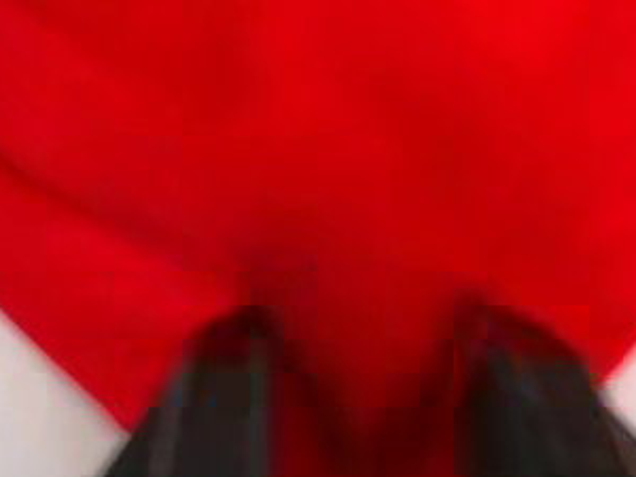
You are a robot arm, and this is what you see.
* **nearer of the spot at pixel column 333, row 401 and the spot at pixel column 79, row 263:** the spot at pixel column 333, row 401
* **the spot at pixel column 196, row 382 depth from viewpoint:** 7.6 cm
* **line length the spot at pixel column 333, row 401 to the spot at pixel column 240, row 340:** 1.7 cm
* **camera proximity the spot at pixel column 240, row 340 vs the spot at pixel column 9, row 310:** the spot at pixel column 240, row 340
